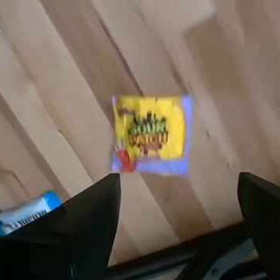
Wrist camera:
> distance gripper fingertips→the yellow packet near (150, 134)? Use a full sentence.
The gap between the jaw tips and the yellow packet near (150, 134) is about 0.138 m.
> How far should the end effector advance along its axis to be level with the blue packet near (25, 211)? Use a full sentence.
To be level with the blue packet near (25, 211), the gripper must still advance 0.146 m.
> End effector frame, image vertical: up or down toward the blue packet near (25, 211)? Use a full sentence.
To line up on the blue packet near (25, 211), the camera view shows the gripper should go down.
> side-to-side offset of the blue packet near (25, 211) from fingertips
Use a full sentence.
Seen from the wrist camera, the blue packet near (25, 211) is offset from the fingertips by 0.165 m to the left.
